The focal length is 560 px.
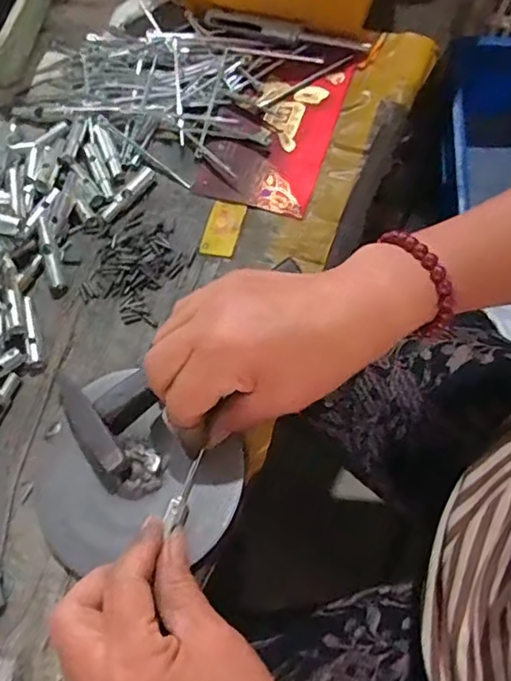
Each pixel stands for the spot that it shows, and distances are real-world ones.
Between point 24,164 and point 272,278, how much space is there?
0.236 metres

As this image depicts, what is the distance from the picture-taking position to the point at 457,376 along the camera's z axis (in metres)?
0.500

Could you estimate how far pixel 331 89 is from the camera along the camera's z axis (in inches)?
17.41

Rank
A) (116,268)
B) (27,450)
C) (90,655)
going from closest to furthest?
(90,655) < (27,450) < (116,268)

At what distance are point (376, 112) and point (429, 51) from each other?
7.8 centimetres

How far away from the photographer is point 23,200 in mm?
409

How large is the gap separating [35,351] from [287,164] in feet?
0.733

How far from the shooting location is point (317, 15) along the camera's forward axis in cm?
44.8

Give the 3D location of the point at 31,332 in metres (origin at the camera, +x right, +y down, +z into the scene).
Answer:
(-0.150, -0.005, 0.380)

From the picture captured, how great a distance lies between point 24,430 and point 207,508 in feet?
0.434

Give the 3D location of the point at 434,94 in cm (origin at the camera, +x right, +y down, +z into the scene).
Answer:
(29.1, -39.9, 91.3)

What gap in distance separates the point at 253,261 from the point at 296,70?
0.574 ft

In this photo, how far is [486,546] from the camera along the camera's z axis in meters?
0.391

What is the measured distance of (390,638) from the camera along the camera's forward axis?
1.526 ft

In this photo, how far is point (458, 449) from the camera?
1.609ft

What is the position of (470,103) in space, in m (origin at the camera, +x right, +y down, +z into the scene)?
(0.356, -0.392, 0.929)

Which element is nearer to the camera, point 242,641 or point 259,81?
point 242,641

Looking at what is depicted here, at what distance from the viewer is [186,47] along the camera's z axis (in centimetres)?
44.9

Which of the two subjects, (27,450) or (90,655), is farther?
(27,450)

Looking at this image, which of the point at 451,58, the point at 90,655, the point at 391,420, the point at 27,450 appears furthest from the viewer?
the point at 451,58

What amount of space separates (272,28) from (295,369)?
0.320 metres

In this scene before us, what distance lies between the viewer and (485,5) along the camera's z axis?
92.0cm

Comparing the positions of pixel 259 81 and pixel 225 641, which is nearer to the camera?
pixel 225 641
